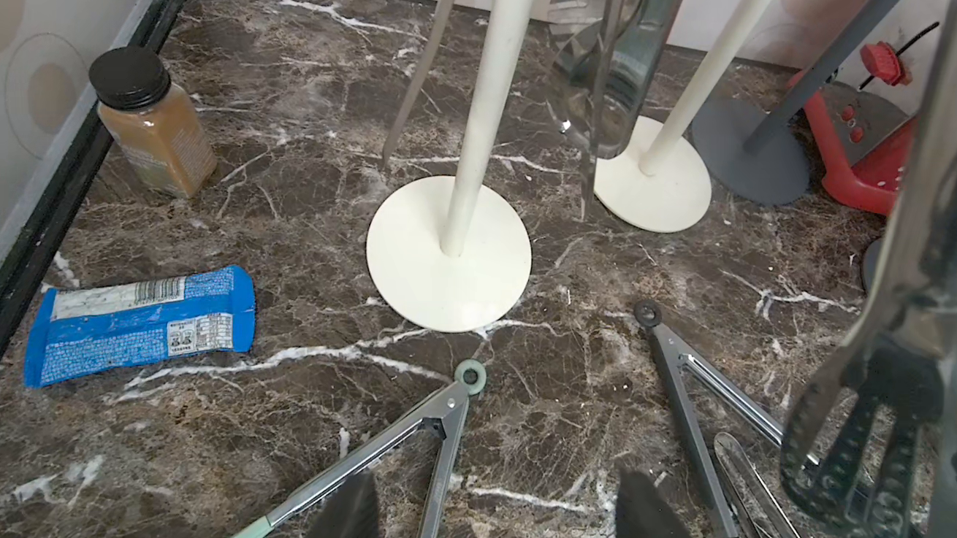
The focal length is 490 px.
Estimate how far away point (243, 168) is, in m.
0.420
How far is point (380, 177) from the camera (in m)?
0.442
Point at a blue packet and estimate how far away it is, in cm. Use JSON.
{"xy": [142, 323], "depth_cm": 33.0}
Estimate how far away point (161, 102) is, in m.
0.330
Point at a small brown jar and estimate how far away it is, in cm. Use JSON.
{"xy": [147, 113], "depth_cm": 32.6}
